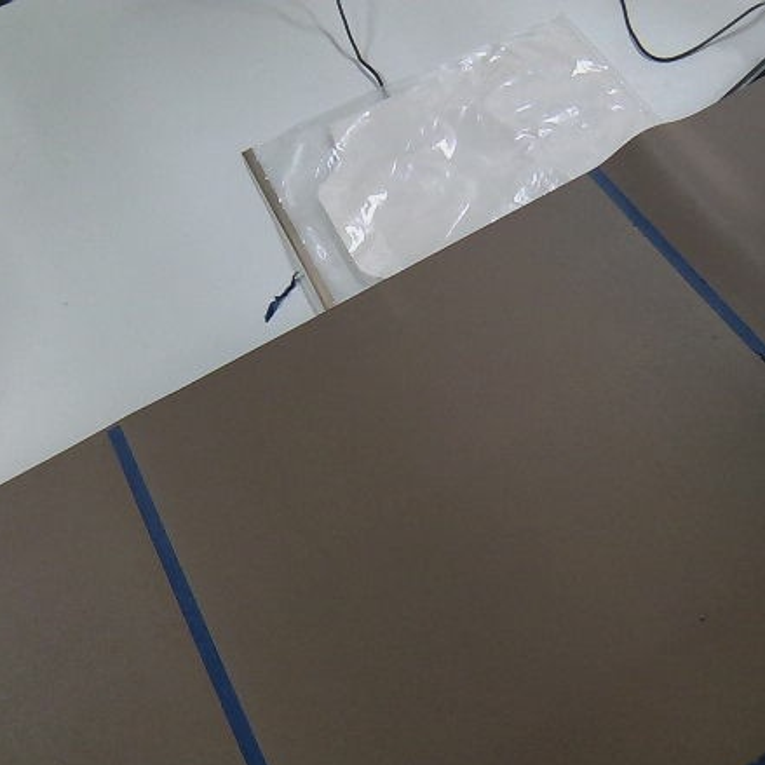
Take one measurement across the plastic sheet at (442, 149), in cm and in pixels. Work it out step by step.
Actual size ≈ 36.4 cm
Edges: (292, 226), (609, 65)
Size in the image = √((609 − 292)² + (226 − 65)²) = 356 px
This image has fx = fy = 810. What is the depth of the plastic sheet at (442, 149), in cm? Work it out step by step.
Distance from the camera = focal length × actual size / size in the image = 810 × 36.4 / 356 = 82.8 cm
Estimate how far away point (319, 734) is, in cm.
46.1
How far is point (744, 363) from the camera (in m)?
0.544
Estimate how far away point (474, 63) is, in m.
0.845
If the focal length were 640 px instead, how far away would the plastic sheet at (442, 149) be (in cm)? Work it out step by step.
Distance from the camera = focal length × actual size / size in the image = 640 × 36.4 / 356 = 65.4 cm
